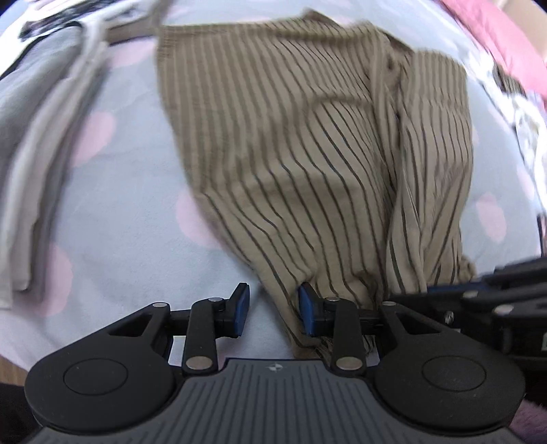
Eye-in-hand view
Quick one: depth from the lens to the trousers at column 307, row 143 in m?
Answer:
0.20 meters
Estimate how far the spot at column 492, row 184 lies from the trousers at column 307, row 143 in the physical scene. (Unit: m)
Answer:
0.28 meters
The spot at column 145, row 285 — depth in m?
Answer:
0.17 meters
